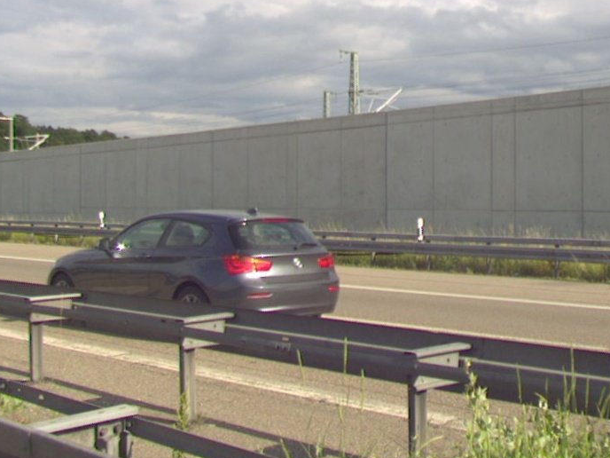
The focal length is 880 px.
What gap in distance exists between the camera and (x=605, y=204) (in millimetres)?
25649

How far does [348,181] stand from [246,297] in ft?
80.0

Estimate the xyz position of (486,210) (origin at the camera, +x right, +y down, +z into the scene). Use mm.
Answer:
(5973, -592, 28713)

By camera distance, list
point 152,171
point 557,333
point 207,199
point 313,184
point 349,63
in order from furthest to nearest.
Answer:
point 349,63
point 152,171
point 207,199
point 313,184
point 557,333

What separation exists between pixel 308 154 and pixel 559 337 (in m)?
24.8

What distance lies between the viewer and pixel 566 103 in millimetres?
26484

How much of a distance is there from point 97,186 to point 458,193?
71.4 feet

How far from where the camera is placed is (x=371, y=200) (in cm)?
3235

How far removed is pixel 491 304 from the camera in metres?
7.70

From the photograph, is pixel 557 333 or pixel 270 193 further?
pixel 270 193

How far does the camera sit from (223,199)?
38362 mm

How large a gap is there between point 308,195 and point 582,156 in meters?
11.9

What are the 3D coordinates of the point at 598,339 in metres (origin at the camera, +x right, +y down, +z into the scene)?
(3.42, 1.25, 10.13)

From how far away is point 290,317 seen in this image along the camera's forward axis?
8680 millimetres

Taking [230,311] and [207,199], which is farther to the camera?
[207,199]

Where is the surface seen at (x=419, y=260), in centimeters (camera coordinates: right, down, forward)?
(100, 26, 761)

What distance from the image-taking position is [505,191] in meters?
28.1

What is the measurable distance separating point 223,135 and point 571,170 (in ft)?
54.9

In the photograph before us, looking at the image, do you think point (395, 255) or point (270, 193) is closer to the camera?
point (395, 255)

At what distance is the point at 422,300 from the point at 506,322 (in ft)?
3.17

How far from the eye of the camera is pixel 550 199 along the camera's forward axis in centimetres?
2694

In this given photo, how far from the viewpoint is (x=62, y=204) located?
154 ft

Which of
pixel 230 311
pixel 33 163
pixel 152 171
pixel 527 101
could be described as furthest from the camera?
pixel 33 163
